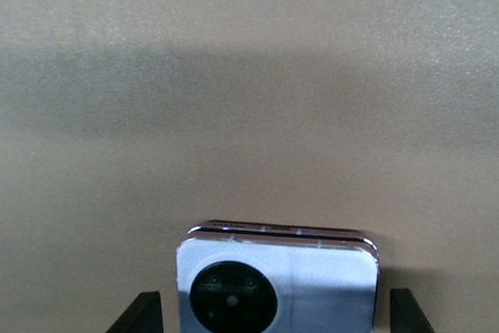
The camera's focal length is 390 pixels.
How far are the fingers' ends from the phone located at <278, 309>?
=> 0.021 metres
